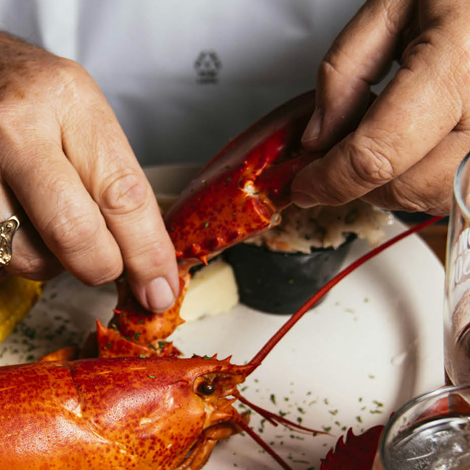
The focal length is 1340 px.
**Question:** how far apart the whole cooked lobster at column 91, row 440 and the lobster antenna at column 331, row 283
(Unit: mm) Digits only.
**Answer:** 123

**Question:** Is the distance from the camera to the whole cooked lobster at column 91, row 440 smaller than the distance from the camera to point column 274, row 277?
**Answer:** yes

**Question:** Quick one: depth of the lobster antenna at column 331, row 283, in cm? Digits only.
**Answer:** 57.5

